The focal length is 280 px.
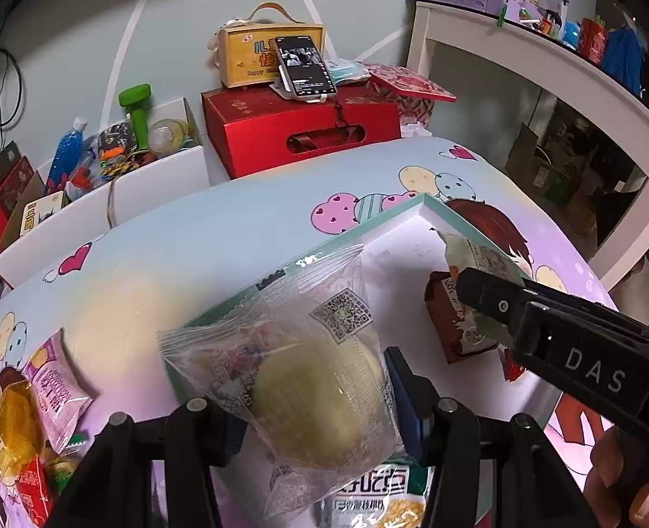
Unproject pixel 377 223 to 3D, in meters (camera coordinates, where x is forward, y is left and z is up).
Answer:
(0.258, -0.050, 0.039)

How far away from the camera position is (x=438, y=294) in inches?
8.01

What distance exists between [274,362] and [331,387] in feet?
0.071

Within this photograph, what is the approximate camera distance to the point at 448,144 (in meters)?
0.423

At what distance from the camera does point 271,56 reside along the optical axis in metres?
0.423

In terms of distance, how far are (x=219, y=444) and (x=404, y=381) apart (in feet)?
0.212

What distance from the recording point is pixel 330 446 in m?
0.084

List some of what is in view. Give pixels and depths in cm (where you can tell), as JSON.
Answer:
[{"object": "phone", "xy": [305, 66], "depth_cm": 38.8}, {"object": "white shelf", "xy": [544, 73]}, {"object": "red box", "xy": [303, 131], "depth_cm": 40.6}, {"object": "brown packet", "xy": [455, 329], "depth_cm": 18.3}, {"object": "pale round cake", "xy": [303, 378], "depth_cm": 8.8}]

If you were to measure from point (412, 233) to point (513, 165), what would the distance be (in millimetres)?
1602

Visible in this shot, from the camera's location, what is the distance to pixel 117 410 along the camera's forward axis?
14.8 cm

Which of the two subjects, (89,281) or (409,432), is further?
(89,281)

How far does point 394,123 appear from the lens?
477mm

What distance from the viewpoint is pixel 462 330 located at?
179 millimetres

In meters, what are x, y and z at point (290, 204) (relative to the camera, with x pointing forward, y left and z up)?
(0.302, 0.038, 0.067)

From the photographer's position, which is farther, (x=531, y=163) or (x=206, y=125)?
(x=531, y=163)

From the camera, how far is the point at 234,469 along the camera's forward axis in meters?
0.137

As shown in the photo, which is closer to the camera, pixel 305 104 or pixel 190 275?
pixel 190 275

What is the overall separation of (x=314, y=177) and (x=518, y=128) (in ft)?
5.231
